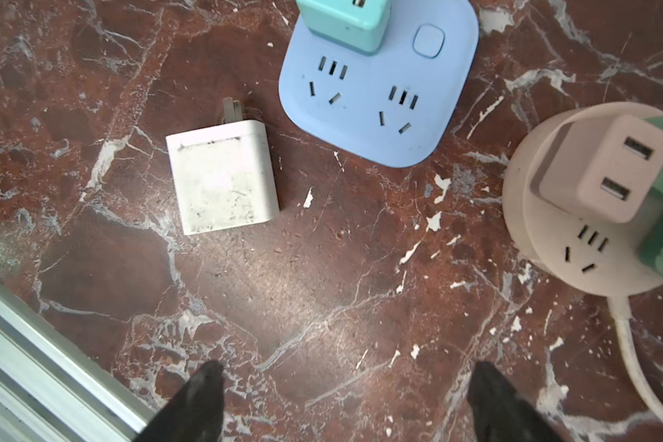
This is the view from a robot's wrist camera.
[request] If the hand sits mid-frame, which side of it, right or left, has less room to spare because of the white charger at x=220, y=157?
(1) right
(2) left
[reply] 2
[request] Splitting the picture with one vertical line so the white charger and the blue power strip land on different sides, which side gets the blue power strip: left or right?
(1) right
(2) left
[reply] 1
